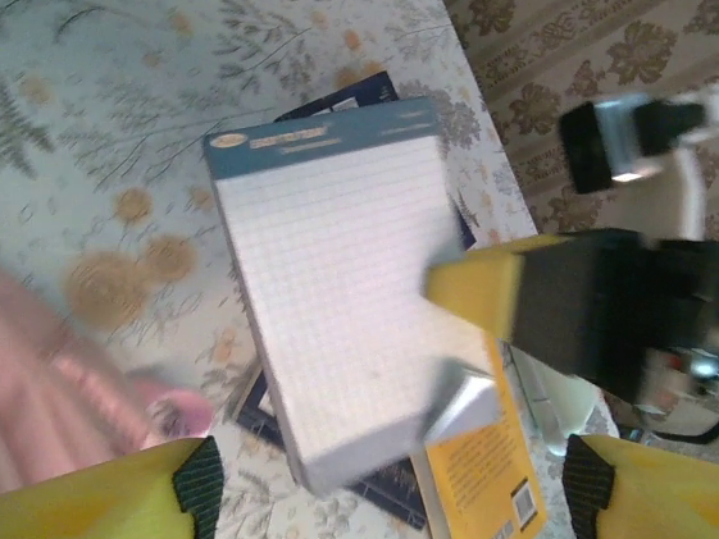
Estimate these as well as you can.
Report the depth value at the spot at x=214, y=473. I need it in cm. 9.3
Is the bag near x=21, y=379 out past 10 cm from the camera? Yes
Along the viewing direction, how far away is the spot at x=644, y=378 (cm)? 18.2
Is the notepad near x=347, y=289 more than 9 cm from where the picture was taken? Yes
